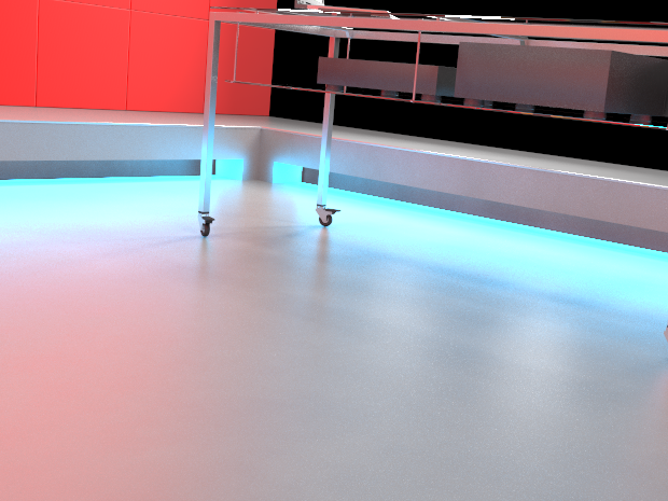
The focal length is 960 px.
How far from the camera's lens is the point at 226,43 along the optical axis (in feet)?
17.4

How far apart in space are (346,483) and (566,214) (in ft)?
8.62

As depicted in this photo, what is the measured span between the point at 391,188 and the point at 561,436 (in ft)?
9.35

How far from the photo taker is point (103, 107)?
4815 mm

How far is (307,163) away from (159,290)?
2.18m

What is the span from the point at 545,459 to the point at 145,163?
3.23 metres

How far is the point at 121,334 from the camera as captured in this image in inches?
72.9

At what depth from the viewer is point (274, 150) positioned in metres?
4.48

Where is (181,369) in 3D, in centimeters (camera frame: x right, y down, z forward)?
(-26, 21, 167)

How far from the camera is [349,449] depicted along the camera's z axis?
137 centimetres

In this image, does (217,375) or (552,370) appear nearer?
(217,375)

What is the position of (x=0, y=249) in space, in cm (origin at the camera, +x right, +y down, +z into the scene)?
(-87, 0, 254)

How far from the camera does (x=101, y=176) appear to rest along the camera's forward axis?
417 cm

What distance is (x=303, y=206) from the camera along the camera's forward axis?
150 inches

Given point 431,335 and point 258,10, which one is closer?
point 431,335

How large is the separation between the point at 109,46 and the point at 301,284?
2804 millimetres

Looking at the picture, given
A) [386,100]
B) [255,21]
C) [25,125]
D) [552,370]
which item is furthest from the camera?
[386,100]

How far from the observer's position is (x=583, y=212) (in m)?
3.42

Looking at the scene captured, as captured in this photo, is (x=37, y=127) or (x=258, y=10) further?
(x=37, y=127)

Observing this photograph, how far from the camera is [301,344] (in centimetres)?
188

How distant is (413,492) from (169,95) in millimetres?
4131

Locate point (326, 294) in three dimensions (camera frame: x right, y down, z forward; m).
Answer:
(-0.02, 0.11, 2.32)

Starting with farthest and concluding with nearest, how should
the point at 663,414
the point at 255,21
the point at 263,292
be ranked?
the point at 255,21
the point at 263,292
the point at 663,414
